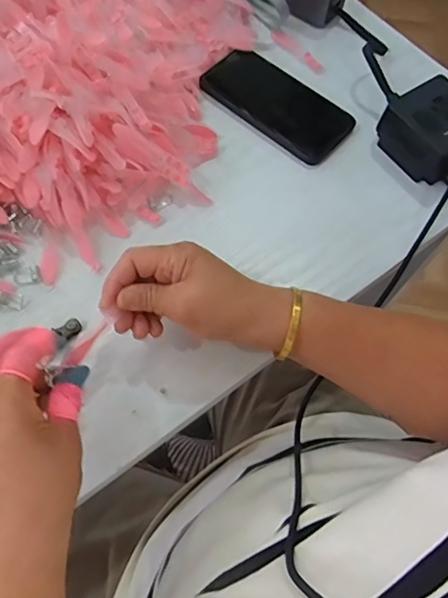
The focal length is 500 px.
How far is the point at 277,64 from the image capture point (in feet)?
1.781

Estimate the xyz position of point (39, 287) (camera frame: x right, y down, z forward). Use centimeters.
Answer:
(-16.0, -1.1, 42.9)

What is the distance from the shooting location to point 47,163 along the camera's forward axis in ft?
1.431

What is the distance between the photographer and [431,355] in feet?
1.213

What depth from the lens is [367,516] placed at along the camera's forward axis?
11.72 inches

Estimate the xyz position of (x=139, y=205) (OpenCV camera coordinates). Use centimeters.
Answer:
(-7.8, -8.7, 45.8)

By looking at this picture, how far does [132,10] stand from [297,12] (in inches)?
7.56

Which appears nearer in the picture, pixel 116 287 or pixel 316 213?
pixel 116 287

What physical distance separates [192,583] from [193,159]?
1.160 feet

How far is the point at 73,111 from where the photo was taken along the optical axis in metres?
0.439

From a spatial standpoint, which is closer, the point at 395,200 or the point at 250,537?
the point at 250,537

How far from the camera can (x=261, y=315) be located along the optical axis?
0.348 meters

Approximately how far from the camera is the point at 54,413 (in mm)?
323

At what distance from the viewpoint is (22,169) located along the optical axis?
16.93 inches

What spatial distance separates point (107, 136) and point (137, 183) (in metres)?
0.051

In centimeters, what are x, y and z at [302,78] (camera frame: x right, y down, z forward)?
(8.4, -23.7, 53.2)

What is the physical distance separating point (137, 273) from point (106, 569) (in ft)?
0.973

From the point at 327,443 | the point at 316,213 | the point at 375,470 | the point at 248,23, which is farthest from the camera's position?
the point at 248,23

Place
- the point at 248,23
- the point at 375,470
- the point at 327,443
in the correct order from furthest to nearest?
the point at 248,23 > the point at 327,443 > the point at 375,470

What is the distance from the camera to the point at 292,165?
0.496 m

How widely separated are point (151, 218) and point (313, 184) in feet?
0.524

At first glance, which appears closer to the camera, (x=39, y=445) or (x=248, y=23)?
(x=39, y=445)

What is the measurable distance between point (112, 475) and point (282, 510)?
12.5 centimetres
